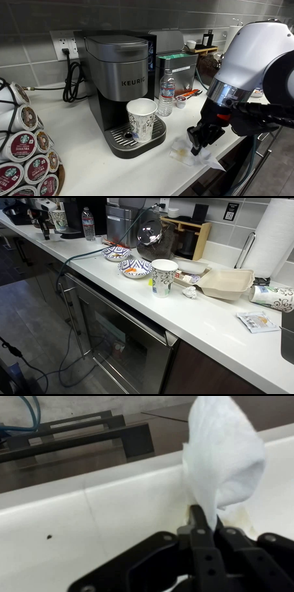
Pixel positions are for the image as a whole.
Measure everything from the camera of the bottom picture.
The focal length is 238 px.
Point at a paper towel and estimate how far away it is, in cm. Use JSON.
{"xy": [224, 451], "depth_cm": 14.3}
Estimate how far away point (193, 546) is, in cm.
11.0
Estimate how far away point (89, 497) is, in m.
0.166
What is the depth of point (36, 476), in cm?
27.6
